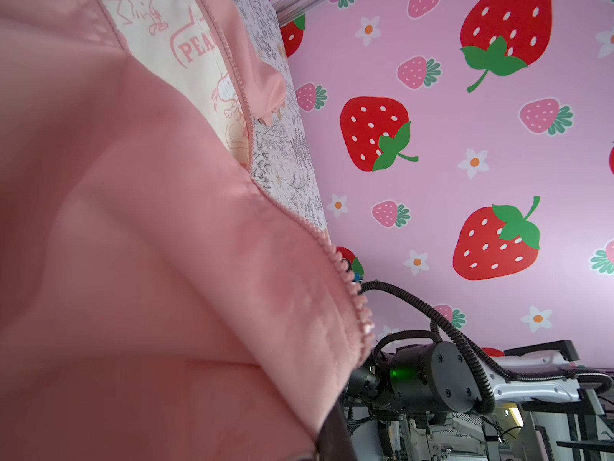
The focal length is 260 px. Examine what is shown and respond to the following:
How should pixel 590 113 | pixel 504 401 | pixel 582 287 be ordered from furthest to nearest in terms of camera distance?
pixel 582 287 > pixel 590 113 > pixel 504 401

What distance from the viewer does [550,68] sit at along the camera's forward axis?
531mm

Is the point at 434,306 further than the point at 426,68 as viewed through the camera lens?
Yes

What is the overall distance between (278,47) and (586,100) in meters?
0.653

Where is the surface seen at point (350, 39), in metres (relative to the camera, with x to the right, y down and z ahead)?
(0.111, -0.445, 0.663)

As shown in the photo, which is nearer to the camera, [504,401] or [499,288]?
[504,401]

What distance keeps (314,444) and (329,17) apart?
0.828 metres

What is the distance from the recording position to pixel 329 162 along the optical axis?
2.346 feet

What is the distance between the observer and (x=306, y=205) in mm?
549

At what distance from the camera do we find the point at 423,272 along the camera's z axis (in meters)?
0.665

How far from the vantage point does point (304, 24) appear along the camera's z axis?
69.8 centimetres

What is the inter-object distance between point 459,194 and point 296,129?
415 mm

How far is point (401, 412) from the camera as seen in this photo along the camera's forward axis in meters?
0.243

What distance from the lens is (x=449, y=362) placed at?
0.757ft

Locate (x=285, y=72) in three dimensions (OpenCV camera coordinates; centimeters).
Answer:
(-5.0, -34.3, 61.9)

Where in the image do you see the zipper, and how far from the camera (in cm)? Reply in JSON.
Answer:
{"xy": [339, 263], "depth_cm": 9.1}

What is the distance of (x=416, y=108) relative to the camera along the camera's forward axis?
0.627 m

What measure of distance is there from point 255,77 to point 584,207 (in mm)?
701
